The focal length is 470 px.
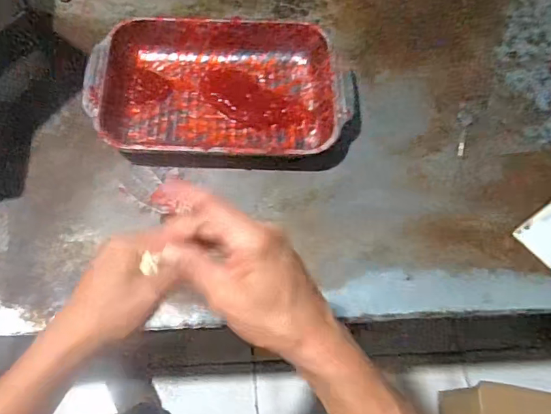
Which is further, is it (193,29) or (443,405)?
(443,405)

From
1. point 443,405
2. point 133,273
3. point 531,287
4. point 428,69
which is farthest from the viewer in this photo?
point 443,405

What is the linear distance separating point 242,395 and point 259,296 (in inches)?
43.89

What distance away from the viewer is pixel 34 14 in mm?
658

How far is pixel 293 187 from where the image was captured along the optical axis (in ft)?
2.611

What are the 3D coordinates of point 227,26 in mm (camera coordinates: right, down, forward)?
(-93, -329, 849)

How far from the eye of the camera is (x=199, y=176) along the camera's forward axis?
0.768m

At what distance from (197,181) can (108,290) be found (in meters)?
0.437

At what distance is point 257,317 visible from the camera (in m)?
0.321

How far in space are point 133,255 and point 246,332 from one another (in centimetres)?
11.1

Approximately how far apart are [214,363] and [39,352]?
3.513 feet

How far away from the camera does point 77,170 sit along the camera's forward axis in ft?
2.350

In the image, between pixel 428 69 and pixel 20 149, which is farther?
pixel 428 69

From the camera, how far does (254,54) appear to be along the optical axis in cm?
87.7

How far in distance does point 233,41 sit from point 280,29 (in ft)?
0.283

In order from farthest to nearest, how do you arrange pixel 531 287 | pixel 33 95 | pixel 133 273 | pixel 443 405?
pixel 443 405, pixel 531 287, pixel 33 95, pixel 133 273

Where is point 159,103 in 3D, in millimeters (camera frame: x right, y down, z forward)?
(-207, -183, 800)

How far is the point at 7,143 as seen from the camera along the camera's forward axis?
69.6cm

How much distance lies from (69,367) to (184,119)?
55.5 cm

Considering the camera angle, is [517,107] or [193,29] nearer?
[193,29]

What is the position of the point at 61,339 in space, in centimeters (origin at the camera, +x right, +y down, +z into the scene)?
(-15.8, 9.8, 32.3)

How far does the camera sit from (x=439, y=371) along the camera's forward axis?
1389 millimetres

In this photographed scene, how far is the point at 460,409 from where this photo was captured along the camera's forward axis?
1.234 meters
